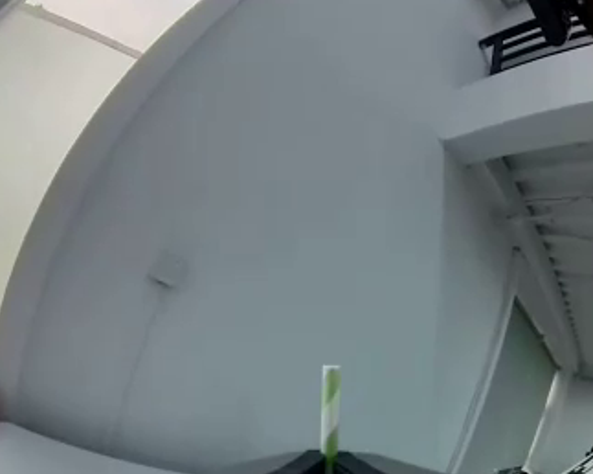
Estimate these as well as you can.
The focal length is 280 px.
Input: Find the distance between the spot at column 380, row 147 and the spot at column 481, row 138. I need it in centimetres. Roughly is fine.
Output: 57
Input: For the log: distance between the spot at column 228, row 353 and the spot at column 465, row 338? I need it in centimetres. Roughly is fine.
Output: 137
Input: Give me the depth of the spot at column 362, row 359. I need it in centimetres. Roughly is fine.
Output: 97
Input: Roughly how far is the spot at column 362, row 359 from the spot at column 129, row 353 in the actual scene? I need it in centimetres. Roughly is fine.
Output: 80
Input: What depth would a depth sensor at the camera report for the spot at column 465, row 338? I need it in centimetres. Roughly is fine.
Output: 137
